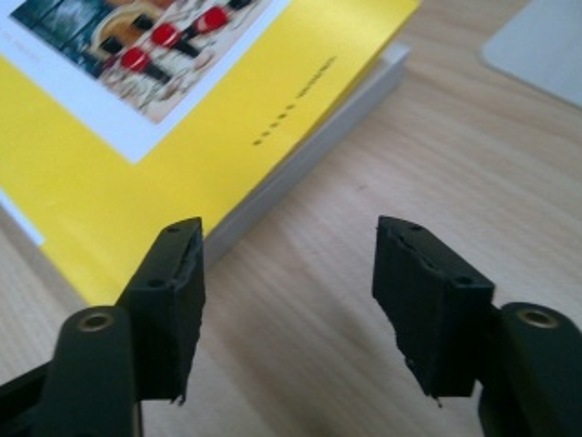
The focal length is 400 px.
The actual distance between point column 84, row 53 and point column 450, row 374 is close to 6.6 inches.
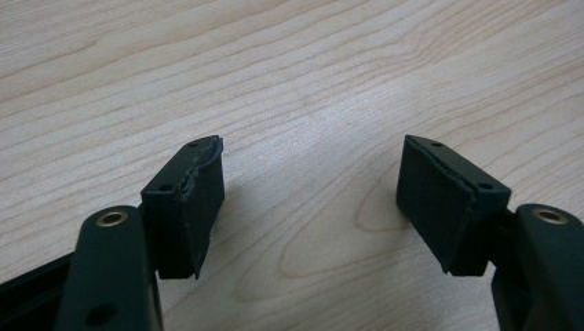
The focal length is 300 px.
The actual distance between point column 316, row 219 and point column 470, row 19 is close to 5.1 inches.
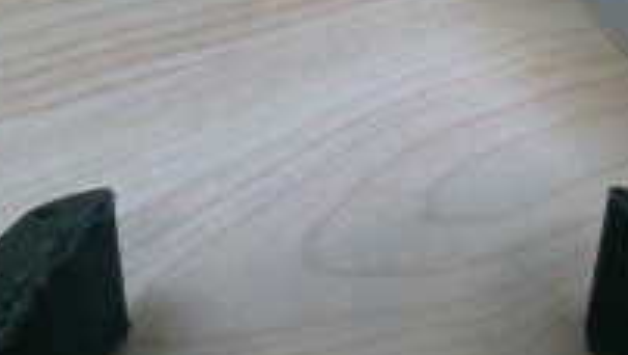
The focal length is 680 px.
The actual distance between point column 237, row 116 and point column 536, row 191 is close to 2.1 inches.
